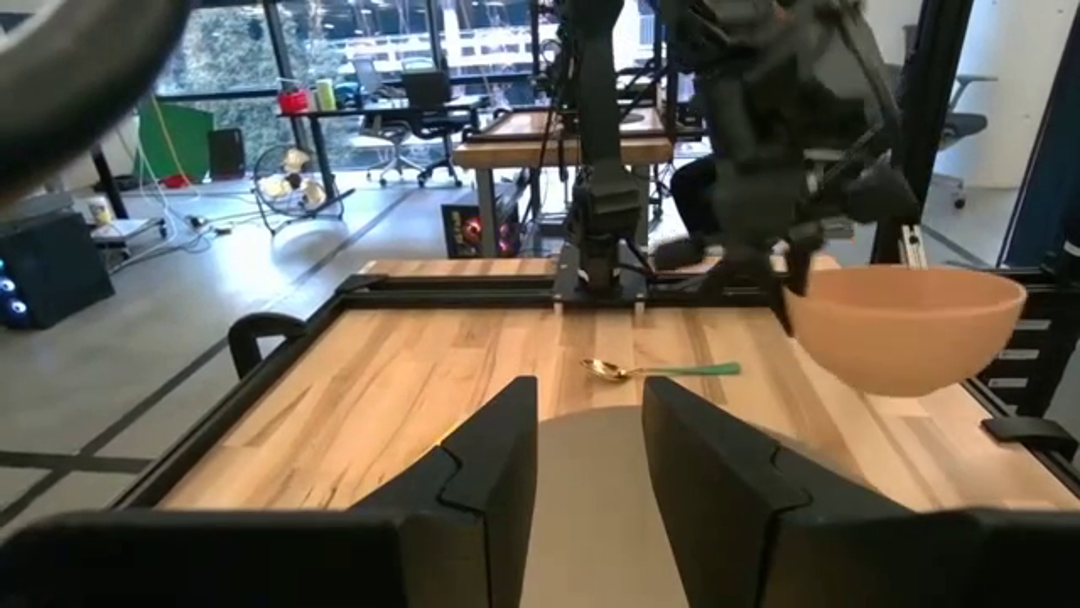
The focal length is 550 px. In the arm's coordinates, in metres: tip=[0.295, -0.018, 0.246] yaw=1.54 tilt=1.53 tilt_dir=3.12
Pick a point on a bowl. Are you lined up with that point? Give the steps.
Bowl: at (901, 325)
Spot straight below the gripper: below the image
Offset right in the image ≈ 0.217 m
Offset up in the image ≈ 0.236 m
Image right, in the arm's axes = (cos(yaw), sin(yaw)) = (cos(1.54), sin(1.54)) = (0.031, 1.000)
Image up, in the arm's axes = (-sin(yaw), cos(yaw)) = (-1.000, 0.031)
Move = offset right × image right + offset up × image up = 0.217 × (0.031, 1.000) + 0.236 × (-1.000, 0.031) = (-0.229, 0.224) m
Target = tip + move = (0.295, -0.018) + (-0.229, 0.224) = (0.066, 0.206) m
Distance to move = √((-0.229)² + 0.224²) = 0.320 m
Lined up (within 0.02 m)? 0.320 ≥ 0.02, so no
